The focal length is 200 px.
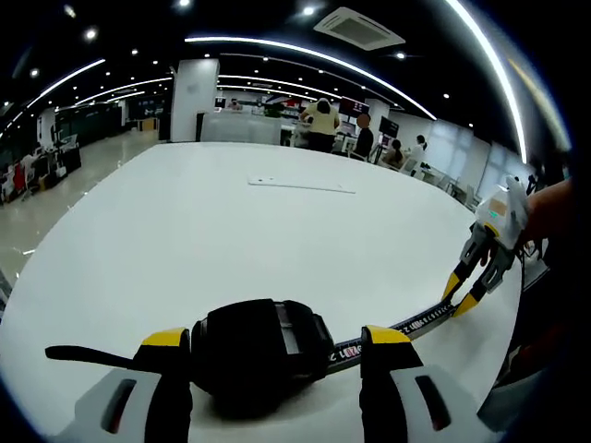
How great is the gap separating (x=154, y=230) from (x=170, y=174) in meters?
0.252

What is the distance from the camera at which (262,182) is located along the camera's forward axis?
0.444 m

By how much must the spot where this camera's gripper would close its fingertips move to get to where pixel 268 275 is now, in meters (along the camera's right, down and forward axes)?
(-0.024, -0.012, 0.103)

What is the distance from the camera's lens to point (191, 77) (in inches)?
130.49

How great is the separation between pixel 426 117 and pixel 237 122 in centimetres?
697.9

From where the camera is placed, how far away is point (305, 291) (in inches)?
8.17

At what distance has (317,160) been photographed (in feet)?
2.397

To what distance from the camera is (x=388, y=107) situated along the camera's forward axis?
207.79 inches

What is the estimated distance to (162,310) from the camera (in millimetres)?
154

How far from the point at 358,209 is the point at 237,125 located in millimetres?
917

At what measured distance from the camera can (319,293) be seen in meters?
0.207

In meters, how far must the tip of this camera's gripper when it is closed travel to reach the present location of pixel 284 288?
0.092

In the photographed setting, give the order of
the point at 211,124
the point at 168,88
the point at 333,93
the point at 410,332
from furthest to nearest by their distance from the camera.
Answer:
the point at 333,93, the point at 168,88, the point at 211,124, the point at 410,332

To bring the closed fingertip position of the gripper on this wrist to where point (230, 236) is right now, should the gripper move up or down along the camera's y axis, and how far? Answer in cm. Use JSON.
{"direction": "up", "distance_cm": 5.5}

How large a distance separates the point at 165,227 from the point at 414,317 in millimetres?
362

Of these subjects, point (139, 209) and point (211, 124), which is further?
point (211, 124)

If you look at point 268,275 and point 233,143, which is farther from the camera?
point 233,143

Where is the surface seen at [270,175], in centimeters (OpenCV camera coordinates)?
(-4.2, -15.0, 48.7)

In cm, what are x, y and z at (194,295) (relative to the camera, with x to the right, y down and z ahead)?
(-9.4, 6.3, 17.8)

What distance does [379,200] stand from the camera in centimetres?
48.1

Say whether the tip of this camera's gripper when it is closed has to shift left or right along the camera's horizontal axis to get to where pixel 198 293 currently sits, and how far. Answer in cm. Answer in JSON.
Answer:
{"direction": "left", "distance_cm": 9.4}

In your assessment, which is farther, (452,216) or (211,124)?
(211,124)

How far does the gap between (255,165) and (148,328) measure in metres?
0.503

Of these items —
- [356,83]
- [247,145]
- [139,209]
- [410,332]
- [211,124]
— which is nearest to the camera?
[410,332]

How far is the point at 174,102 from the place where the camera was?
11.303ft

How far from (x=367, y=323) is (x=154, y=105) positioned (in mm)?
6205

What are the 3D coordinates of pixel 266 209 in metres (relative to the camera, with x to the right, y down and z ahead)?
(-0.035, -0.042, 0.339)
